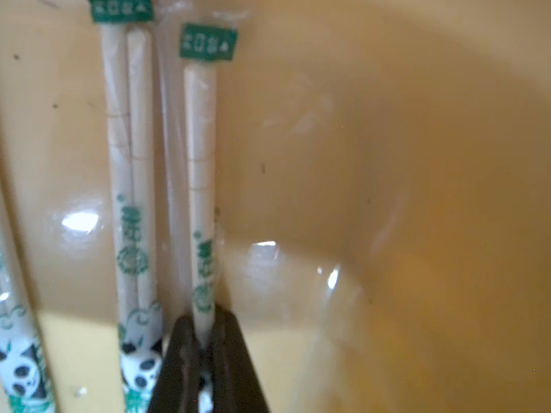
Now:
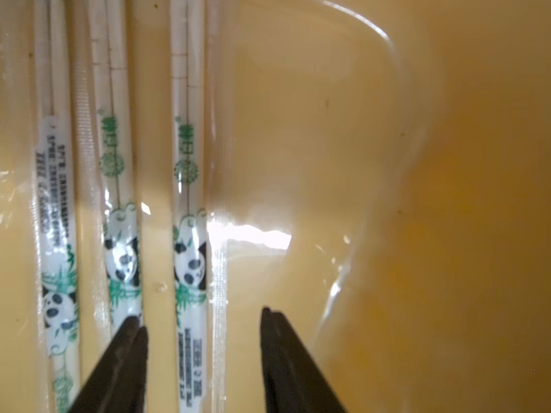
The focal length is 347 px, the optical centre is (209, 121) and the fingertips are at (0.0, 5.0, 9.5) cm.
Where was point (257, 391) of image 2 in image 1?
out of view
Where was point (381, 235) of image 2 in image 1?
[347, 327]
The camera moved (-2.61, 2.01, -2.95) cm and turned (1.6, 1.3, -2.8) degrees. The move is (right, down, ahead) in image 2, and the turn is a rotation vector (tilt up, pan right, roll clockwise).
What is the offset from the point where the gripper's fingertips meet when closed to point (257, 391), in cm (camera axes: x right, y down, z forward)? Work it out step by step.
In image 1: out of view, so can't triangulate
Estimated depth ≈ 14.3 cm
Right of the camera ≈ 2.0 cm
Down from the camera ≈ 10.4 cm
Offset = (right, down, depth) − fingertips = (2.0, 10.4, 14.3) − (0.0, 5.0, 9.5) = (2.0, 5.4, 4.8) cm
Between the fingers? no
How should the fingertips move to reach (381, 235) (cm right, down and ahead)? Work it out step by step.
In image 1: (347, 327)
Lens distortion: small
Corrected for the turn = (347, 327) rotated by (-1.6, -1.3, 2.8) degrees = (330, 345)
Disparity in y = 345 − 235 = 110 px
Pixels from centre = 345 − 121 = 224 px
Depth = (focal length × move down − pixels from centre × move ahead) ÷ disparity = (347 × 2.01 − 224 × (-2.95)) ÷ 110 = (697.47 − (-660.8)) ÷ 110 = 1358.27 ÷ 110 = 12.3 cm
Right of the camera ≈ 6.1 cm
Down from the camera ≈ 3.8 cm
Offset = (right, down, depth) − fingertips = (6.1, 3.8, 12.3) − (0.0, 5.0, 9.5) = (6.1, -1.2, 2.8) cm
Between the fingers? no
